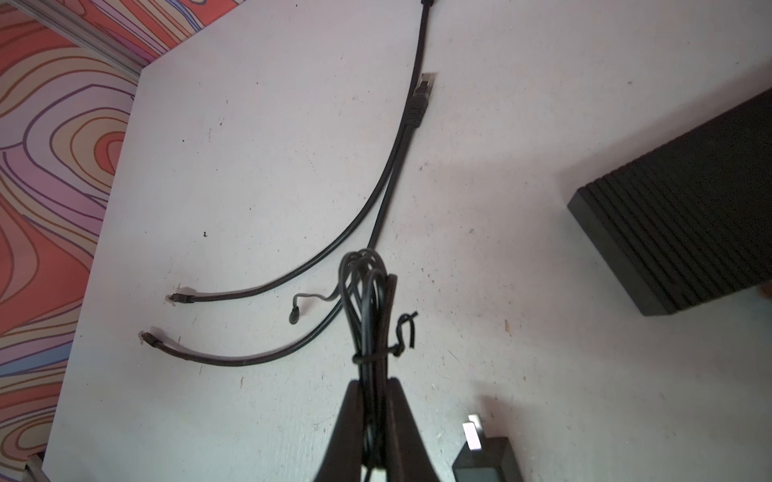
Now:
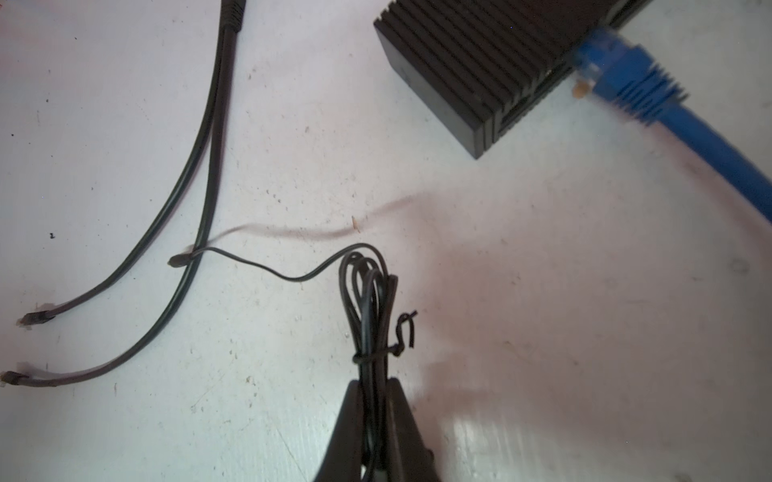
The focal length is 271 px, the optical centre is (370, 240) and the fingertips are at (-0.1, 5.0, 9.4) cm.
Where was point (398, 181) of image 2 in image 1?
[558, 306]
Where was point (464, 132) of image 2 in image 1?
[649, 302]
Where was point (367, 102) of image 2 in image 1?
[536, 228]
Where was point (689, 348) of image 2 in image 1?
out of view
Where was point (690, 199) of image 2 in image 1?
out of view
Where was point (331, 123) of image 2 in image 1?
[496, 233]
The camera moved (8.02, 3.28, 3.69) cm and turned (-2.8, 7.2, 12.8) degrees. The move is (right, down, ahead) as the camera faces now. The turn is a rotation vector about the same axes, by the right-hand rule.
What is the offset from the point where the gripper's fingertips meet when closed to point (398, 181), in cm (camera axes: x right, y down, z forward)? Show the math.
Same point in image 1: (558, 306)
Lens distortion: small
Corrected for the turn = (558, 306) rotated by (2.8, -7.2, -12.8) degrees = (518, 252)
Parallax in x = 518 - 398 = 120 px
Pixels from centre = 518 - 370 = 148 px
Depth = (focal length * move right - pixels from centre * move ahead) / parallax = (271 * 8.02 - 148 * 3.69) / 120 = (2173.42 - 546.12) / 120 = 1627.3 / 120 = 13.6 cm
Right of the camera = (x - centre x) * depth / focal length = (398 - 370) * 13.6 / 271 = 1.4 cm
Down from the camera = (y - centre y) * depth / focal length = (181 - 240) * 13.6 / 271 = -3.0 cm
Offset = (right, down, depth) - fingertips = (1.4, -3.0, 13.6) - (-0.1, 5.0, 9.4) = (1.5, -8.0, 4.2) cm
Between the fingers? no
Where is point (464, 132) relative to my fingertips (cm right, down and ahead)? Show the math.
Same point in image 1: (649, 302)
Lens distortion: small
Corrected for the turn = (649, 302) rotated by (2.8, -7.2, -12.8) degrees = (590, 230)
Parallax in x = 590 - 464 = 126 px
Pixels from centre = 590 - 370 = 220 px
Depth = (focal length * move right - pixels from centre * move ahead) / parallax = (271 * 8.02 - 220 * 3.69) / 126 = (2173.42 - 811.8) / 126 = 1361.62 / 126 = 10.8 cm
Right of the camera ≈ 3.8 cm
Down from the camera ≈ -4.1 cm
Offset = (right, down, depth) - fingertips = (3.8, -4.1, 10.8) - (-0.1, 5.0, 9.4) = (3.9, -9.1, 1.4) cm
Between the fingers? no
